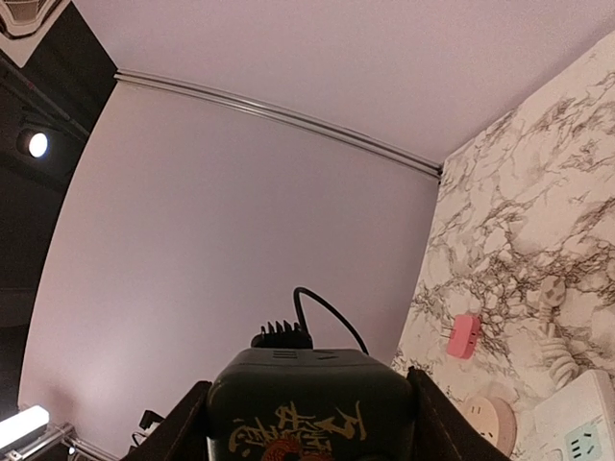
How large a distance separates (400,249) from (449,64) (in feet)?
1.527

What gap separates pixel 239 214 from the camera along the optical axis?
787 mm

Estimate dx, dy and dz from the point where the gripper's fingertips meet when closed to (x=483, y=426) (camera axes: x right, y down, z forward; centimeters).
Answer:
(20.5, 17.1, 19.2)

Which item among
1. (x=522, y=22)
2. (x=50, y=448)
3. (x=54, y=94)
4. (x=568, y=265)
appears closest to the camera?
(x=568, y=265)

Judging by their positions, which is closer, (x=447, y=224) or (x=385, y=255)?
(x=447, y=224)

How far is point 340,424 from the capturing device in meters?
0.071

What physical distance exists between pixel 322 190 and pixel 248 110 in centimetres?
28.9

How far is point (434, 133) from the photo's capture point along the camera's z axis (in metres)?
0.685

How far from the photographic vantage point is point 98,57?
2606 mm

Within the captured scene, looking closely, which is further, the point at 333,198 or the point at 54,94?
the point at 54,94

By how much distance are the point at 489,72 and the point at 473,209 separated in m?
0.247

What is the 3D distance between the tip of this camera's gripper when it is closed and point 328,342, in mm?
692

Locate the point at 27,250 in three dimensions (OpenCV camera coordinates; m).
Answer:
(-2.634, 0.215, 2.452)

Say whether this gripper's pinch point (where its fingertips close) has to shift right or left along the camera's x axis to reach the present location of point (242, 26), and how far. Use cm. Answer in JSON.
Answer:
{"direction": "left", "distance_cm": 11.0}

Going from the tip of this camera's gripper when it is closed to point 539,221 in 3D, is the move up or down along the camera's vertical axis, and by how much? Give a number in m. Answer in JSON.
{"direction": "up", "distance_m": 0.060}

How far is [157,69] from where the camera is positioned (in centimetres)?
79.1

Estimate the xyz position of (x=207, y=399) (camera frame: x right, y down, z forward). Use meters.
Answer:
(-0.024, 0.045, 0.077)

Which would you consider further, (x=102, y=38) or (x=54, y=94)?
(x=54, y=94)

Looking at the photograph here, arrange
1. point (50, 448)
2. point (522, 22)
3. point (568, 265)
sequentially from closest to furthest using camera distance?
point (568, 265)
point (522, 22)
point (50, 448)

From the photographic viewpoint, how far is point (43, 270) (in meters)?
0.717

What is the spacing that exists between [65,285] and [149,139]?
45.2 cm

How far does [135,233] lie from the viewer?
29.83 inches

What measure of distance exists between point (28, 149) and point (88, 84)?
4.670ft

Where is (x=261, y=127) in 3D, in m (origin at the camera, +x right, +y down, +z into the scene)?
(-0.098, -0.262, 0.832)

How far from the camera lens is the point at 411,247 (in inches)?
31.66

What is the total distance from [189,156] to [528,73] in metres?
0.763

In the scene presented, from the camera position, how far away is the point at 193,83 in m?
0.823
